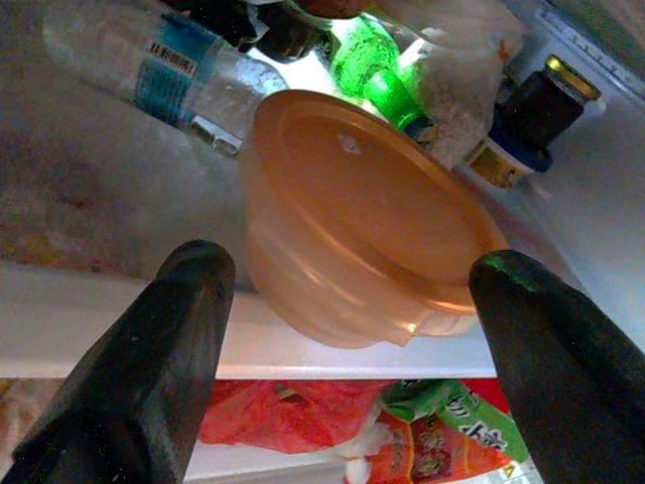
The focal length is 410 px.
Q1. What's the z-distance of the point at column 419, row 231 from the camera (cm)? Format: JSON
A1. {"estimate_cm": 15.8}

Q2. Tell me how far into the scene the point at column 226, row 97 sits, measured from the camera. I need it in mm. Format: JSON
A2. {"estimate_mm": 221}

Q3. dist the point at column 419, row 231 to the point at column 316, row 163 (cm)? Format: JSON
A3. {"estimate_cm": 4.7}

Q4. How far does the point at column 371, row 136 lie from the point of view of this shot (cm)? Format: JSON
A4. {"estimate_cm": 20.1}

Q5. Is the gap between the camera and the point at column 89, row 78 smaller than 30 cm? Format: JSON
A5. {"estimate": true}

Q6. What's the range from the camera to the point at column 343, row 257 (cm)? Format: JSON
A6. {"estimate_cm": 12.0}

